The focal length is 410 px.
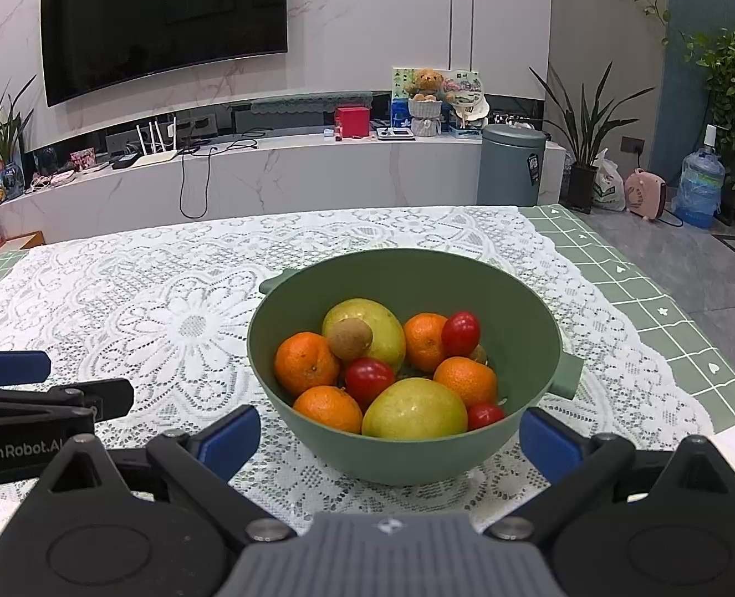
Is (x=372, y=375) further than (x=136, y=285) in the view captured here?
No

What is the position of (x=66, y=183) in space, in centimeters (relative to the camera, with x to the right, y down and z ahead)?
(-140.4, -54.0, 150.7)

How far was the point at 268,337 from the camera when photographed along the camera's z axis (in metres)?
0.27

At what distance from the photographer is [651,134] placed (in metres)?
1.84

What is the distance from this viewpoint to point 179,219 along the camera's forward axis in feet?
5.37

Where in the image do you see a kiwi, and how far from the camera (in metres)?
(349, 337), 0.264 metres

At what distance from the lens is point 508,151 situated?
1.40 m

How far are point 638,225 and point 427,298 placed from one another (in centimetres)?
187.5

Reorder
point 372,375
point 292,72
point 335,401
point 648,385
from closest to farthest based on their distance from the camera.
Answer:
point 335,401 → point 372,375 → point 648,385 → point 292,72

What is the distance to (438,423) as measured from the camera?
219mm

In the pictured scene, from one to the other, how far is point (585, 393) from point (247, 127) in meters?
1.85

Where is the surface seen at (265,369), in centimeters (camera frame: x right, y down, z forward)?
(-6.2, 4.3, 24.7)

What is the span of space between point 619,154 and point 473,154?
40.44 inches

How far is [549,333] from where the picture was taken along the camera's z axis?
0.829 ft

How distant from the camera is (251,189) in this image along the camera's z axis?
5.300ft

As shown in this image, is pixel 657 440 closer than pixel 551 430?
No

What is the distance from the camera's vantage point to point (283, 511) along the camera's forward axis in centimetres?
23.0

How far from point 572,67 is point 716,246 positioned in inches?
45.37
